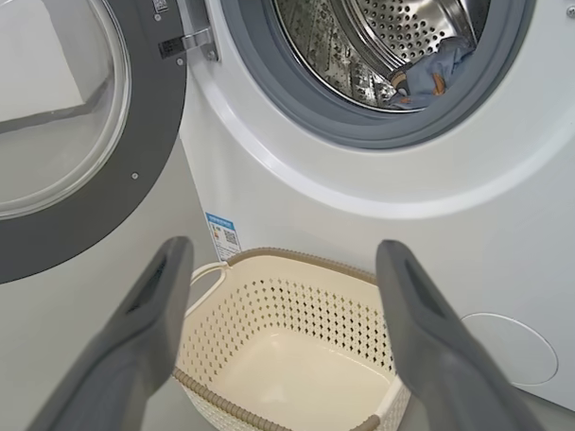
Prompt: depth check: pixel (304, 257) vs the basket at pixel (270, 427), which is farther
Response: pixel (304, 257)

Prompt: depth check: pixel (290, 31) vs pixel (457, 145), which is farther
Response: pixel (290, 31)

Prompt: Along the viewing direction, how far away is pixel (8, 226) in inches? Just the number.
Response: 17.8

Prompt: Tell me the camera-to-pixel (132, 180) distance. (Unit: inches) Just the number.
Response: 20.4

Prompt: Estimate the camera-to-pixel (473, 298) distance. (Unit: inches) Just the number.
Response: 19.1

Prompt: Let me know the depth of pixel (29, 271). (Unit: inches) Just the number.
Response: 19.2

